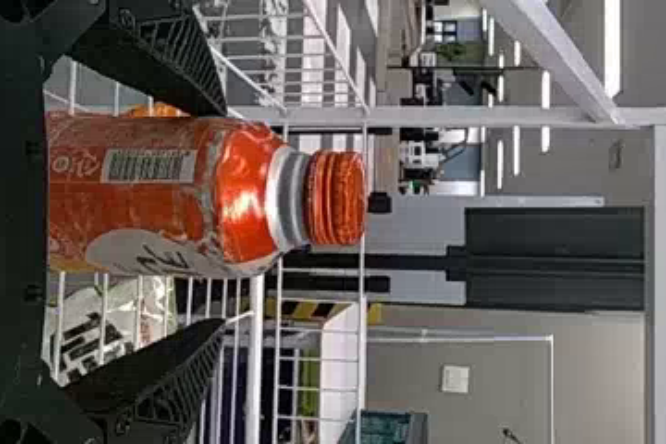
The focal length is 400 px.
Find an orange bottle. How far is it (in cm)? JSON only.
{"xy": [187, 198], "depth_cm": 13.0}
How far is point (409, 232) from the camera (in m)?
2.177
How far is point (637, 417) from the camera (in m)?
1.801
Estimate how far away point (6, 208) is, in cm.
7.8
